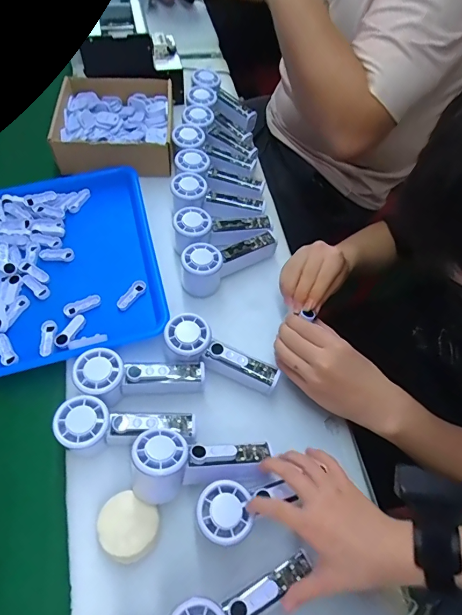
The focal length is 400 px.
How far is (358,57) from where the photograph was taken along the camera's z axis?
563 millimetres

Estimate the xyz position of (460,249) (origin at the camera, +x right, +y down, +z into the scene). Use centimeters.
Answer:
(17.9, -4.6, 31.6)

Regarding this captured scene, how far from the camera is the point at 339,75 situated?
1.839 ft

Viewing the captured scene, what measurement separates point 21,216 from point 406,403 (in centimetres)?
61.8

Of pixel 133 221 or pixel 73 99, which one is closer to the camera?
pixel 133 221

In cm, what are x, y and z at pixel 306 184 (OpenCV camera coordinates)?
(15.4, -25.1, 82.4)

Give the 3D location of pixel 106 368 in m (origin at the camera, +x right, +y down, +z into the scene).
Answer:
(-0.145, 0.072, 0.472)

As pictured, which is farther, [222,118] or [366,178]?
[366,178]

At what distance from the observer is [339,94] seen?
22.71 inches

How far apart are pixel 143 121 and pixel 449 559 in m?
0.777

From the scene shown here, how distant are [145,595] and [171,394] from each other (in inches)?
8.27

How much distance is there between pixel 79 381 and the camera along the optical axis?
1.512ft

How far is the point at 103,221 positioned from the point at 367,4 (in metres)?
0.498

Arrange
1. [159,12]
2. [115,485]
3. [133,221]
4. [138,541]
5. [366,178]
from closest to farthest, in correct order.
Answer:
[138,541] → [115,485] → [133,221] → [366,178] → [159,12]

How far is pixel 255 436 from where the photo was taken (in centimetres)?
51.3

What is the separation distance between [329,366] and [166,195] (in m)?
0.424

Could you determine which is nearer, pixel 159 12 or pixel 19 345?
pixel 19 345

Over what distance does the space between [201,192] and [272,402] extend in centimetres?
34.1

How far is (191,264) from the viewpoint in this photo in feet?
1.829

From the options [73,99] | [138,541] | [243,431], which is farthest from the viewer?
[73,99]

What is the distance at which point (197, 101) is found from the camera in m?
0.754

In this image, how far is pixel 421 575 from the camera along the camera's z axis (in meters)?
0.328

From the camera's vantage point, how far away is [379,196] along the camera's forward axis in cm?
84.5
